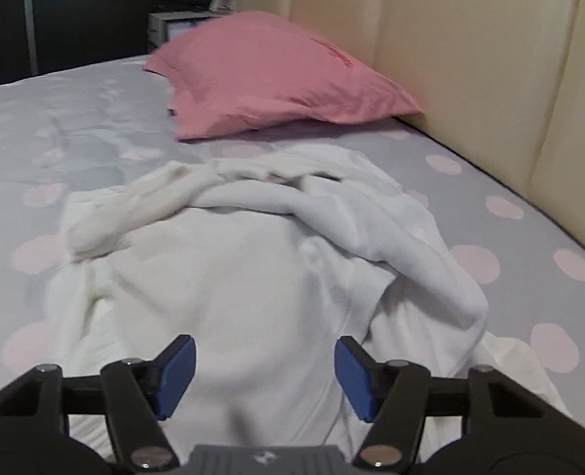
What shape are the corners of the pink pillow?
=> Pointed
Please compare the cream headboard at <483, 30> and the pink pillow at <275, 77> and say which is nearer to the camera.
=> the cream headboard
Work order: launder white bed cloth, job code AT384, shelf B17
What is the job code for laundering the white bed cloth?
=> The job code is AT384.
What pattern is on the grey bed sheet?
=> Pale polka dots
Between pixel <42, 50> and pixel <449, 76>, which is at greater depth?
=> pixel <42, 50>
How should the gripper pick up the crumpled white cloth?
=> Pinch one of its raised folds and lift slowly so it doesn't drag the sheet beneath.
